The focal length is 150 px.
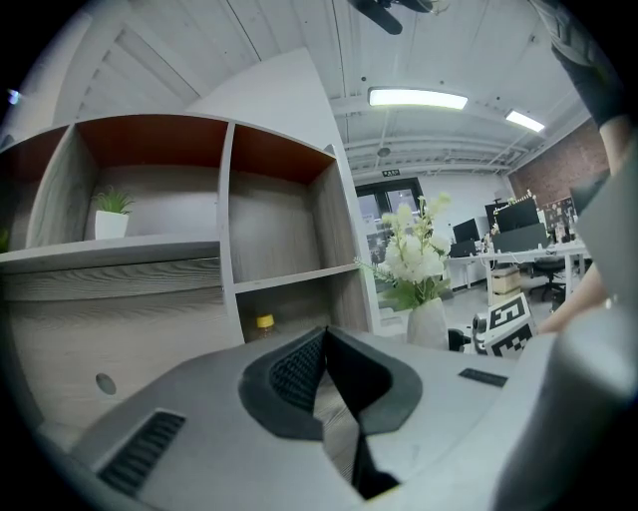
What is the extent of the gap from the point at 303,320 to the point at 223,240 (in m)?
0.262

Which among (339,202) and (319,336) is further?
(339,202)

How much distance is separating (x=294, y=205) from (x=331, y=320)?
1.084ft

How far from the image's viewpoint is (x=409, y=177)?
9.245 ft

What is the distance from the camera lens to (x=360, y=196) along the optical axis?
119.05 inches

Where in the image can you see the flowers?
[414, 255]

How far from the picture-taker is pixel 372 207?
295.9 cm

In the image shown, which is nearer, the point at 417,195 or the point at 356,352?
the point at 356,352

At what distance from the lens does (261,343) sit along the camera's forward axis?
8.0 centimetres

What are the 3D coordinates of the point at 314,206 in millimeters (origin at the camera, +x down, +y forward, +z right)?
(-138, 417, -19)

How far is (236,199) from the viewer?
297 mm

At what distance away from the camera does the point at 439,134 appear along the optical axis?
1661mm

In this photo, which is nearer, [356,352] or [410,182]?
[356,352]

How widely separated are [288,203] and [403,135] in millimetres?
2580

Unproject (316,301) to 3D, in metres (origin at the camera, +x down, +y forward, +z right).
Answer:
(0.121, 0.374, -0.012)

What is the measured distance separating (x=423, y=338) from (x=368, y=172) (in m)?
3.006

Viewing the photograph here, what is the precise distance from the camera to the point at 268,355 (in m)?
0.066

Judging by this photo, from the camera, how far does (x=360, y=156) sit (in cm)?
227.5
